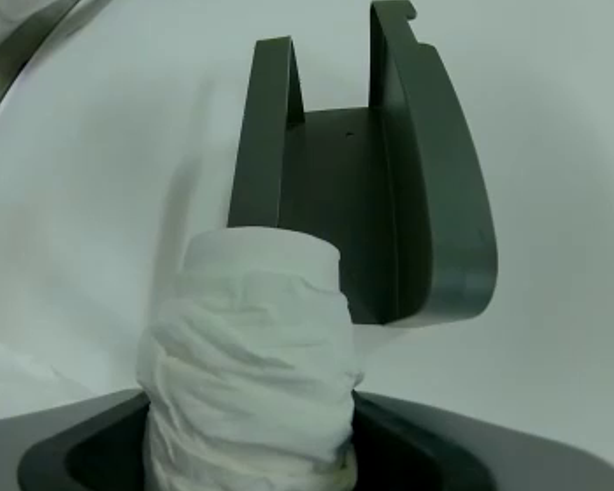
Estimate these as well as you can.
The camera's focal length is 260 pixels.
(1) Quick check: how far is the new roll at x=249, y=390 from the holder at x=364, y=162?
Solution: 0.172 metres
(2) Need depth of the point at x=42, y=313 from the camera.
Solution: 0.184 metres
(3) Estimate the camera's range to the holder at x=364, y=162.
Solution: 0.191 metres
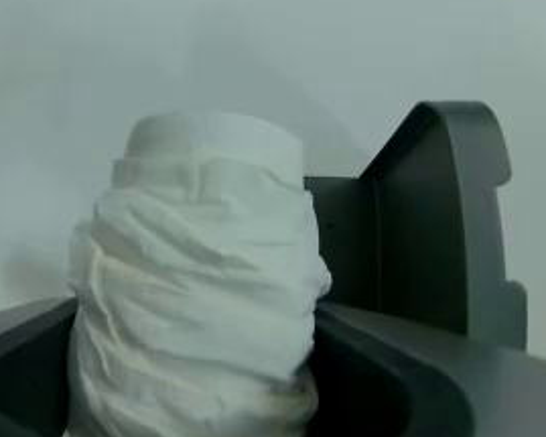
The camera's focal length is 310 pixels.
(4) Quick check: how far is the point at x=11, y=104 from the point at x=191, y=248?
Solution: 0.257 metres
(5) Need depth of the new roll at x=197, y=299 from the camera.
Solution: 0.069 metres
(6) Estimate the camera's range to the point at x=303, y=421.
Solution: 0.081 metres
